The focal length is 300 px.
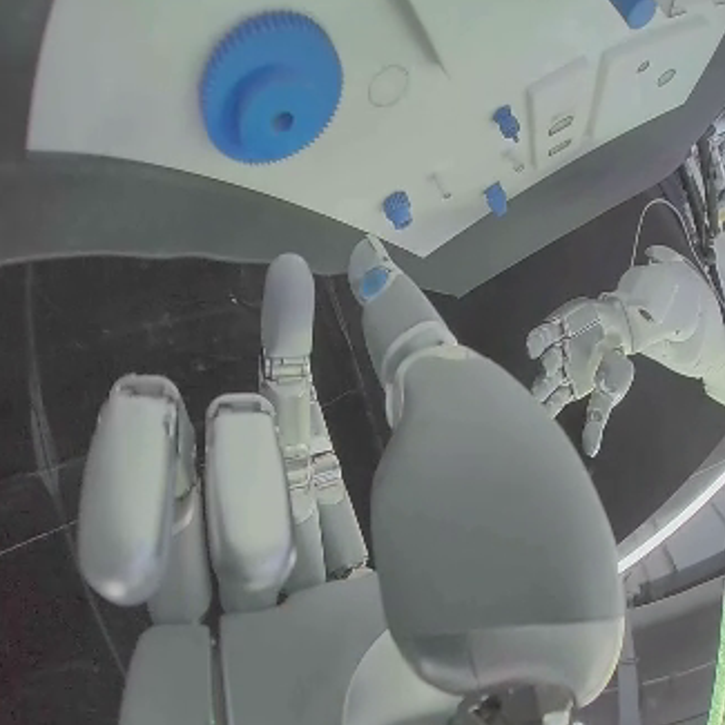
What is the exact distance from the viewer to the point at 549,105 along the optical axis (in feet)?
0.561

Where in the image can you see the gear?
(271, 83)

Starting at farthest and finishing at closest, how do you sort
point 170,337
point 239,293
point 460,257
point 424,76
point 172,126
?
point 239,293 > point 170,337 > point 460,257 > point 424,76 > point 172,126

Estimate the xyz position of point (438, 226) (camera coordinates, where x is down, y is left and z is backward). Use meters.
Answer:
(-0.127, -0.086, -0.329)

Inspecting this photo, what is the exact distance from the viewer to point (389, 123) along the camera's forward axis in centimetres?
16.3

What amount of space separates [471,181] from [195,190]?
236 mm

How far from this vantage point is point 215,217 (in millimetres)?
173

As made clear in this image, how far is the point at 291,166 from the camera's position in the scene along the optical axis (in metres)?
0.164

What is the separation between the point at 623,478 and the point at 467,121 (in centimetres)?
121.1

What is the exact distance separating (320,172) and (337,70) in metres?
0.075

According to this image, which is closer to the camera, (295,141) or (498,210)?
(295,141)

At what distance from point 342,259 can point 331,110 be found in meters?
0.190

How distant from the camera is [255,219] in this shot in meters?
0.194

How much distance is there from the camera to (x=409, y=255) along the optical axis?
0.378 meters

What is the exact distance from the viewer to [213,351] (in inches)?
28.15

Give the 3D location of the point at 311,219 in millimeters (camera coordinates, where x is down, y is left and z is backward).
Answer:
(-90, 40, -225)

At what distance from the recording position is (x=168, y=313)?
0.643 meters

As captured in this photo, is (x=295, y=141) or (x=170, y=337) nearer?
(x=295, y=141)
